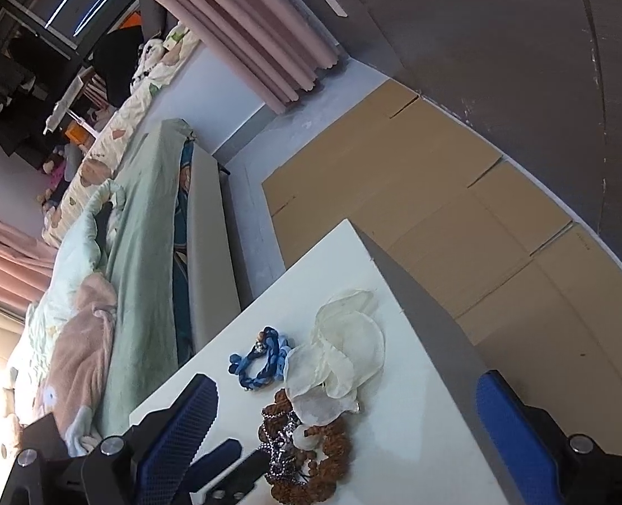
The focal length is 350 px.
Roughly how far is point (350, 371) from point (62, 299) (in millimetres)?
1008

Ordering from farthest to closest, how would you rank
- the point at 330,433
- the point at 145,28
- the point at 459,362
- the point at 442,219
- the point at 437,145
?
1. the point at 145,28
2. the point at 437,145
3. the point at 442,219
4. the point at 459,362
5. the point at 330,433

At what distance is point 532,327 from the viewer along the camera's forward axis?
0.535 metres

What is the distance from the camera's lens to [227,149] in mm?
1727

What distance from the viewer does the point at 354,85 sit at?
1.357 meters

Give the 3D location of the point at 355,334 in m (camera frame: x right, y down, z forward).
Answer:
(0.032, 0.060, 0.246)

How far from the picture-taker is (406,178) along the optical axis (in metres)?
0.917

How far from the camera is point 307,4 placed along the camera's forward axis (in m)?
1.282

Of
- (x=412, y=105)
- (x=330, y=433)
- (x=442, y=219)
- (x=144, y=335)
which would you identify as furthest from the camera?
(x=412, y=105)

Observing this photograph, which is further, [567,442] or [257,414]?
[257,414]

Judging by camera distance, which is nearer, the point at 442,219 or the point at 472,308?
the point at 472,308

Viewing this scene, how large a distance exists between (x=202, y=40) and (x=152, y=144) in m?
0.498

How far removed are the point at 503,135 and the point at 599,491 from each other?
816mm

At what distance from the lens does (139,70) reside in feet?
4.792

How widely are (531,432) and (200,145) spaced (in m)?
1.837

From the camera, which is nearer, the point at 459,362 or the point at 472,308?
the point at 459,362

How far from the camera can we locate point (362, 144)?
3.665 ft

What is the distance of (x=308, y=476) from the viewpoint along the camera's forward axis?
216mm

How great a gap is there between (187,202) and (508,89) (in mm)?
1012

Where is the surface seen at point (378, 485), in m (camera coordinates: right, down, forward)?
(0.041, 0.153, 0.185)

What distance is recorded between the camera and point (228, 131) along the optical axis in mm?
1679

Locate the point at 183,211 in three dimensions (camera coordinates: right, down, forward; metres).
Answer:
(-0.420, -0.137, 1.073)

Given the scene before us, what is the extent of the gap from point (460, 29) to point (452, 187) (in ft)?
1.342
